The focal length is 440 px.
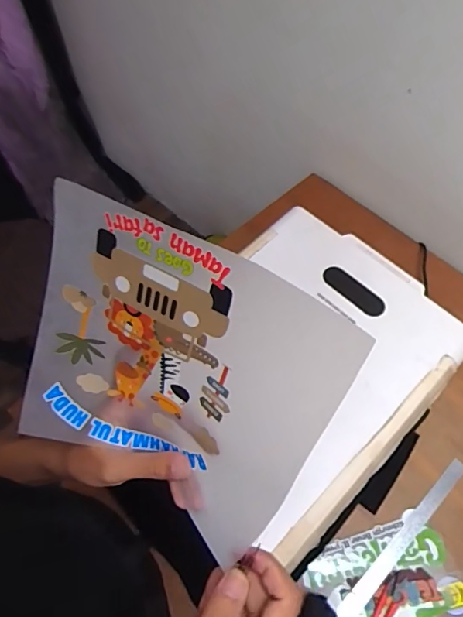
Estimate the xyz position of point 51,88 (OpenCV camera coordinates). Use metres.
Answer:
(-0.705, -0.861, 1.735)

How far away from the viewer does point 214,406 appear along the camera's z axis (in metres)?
0.293

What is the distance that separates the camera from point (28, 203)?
1824 millimetres

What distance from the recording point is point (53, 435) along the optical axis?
33.2cm

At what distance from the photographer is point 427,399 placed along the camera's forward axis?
0.695m

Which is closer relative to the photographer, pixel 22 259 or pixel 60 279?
pixel 60 279

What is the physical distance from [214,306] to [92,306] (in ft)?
0.319

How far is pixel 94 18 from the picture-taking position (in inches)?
52.64

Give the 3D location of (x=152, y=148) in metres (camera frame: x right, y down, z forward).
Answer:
(-0.316, -0.637, 1.762)

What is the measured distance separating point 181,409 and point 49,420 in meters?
0.101

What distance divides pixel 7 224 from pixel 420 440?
1158 millimetres

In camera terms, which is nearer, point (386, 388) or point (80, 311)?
point (80, 311)

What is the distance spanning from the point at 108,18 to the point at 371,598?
1571 mm

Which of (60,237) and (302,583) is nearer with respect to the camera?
(60,237)

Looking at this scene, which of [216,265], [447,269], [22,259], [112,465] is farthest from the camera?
[22,259]

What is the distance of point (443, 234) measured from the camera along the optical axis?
101.2 cm

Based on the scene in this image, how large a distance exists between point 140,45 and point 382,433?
1.331m

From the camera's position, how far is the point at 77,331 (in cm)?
32.0

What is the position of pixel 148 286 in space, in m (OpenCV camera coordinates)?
(-0.053, -0.014, 0.279)

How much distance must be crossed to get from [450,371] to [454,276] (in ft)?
1.284

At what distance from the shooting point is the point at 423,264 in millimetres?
1032

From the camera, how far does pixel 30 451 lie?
1.272 ft

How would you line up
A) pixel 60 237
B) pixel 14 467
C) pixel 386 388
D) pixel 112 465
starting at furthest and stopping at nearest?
1. pixel 386 388
2. pixel 14 467
3. pixel 112 465
4. pixel 60 237
